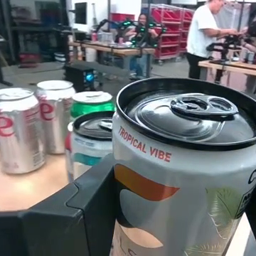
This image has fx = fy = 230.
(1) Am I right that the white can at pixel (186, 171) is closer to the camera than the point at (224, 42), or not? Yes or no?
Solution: Yes
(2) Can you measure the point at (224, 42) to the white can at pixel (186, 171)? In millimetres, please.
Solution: Approximately 2945mm
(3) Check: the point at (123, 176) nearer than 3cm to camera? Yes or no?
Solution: No
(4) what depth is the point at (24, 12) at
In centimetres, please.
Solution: Approximately 470.5cm
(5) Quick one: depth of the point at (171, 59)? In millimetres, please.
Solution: Approximately 6351mm
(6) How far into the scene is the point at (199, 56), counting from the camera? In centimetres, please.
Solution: Approximately 270.1cm
